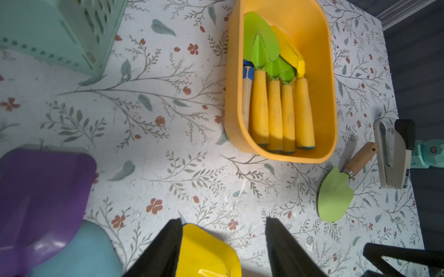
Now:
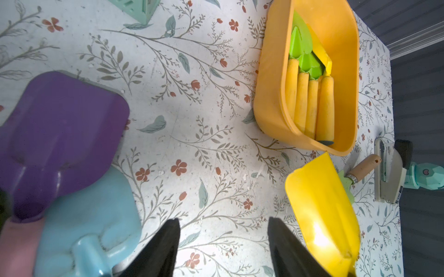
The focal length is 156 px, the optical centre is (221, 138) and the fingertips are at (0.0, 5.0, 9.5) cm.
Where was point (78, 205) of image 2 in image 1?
[56, 268]
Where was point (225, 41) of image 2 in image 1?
[186, 68]
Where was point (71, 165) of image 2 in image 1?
[41, 236]
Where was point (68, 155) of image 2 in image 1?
[36, 227]
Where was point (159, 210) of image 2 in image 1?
[140, 251]
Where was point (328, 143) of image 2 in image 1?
[308, 149]
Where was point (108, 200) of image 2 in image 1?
[86, 254]
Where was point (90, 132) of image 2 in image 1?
[57, 198]
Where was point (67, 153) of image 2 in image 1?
[35, 225]
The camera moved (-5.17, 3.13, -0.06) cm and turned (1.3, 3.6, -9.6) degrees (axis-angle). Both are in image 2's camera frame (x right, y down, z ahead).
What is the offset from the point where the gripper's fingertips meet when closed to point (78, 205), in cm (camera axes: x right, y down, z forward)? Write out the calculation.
Match in image 1: (56, 268)
Lens distortion: small
Corrected for the turn = (56, 268) rotated by (-1.3, -3.6, 9.6) degrees = (8, 251)
Parallax in x = 8 − 78 = -70 px
Pixels from centre = 8 − 221 = -213 px
Depth = (focal length × move right − pixels from centre × move ahead) / parallax = (156 × (-5.17) − (-213) × (-0.06)) / (-70) = (-806.52 − 12.78) / (-70) = -819.3 / (-70) = 11.7 cm
Right of the camera ≈ -10.8 cm
Down from the camera ≈ 4.8 cm
Offset = (right, down, depth) − fingertips = (-10.8, 4.8, 11.7) − (0.0, 5.0, 9.5) = (-10.8, -0.2, 2.2) cm
Between the fingers? no
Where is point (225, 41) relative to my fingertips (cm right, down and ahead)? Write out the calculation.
Match in image 1: (186, 68)
Lens distortion: small
Corrected for the turn = (186, 68) rotated by (-1.3, -3.6, 9.6) degrees = (188, 66)
Parallax in x = 188 − 225 = -37 px
Pixels from centre = 188 − 221 = -33 px
Depth = (focal length × move right − pixels from centre × move ahead) / parallax = (156 × (-5.17) − (-33) × (-0.06)) / (-37) = (-806.52 − 1.98) / (-37) = -808.5 / (-37) = 21.9 cm
Right of the camera ≈ 0.6 cm
Down from the camera ≈ -12.7 cm
Offset = (right, down, depth) − fingertips = (0.6, -12.7, 21.9) − (0.0, 5.0, 9.5) = (0.6, -17.7, 12.4) cm
Between the fingers? no
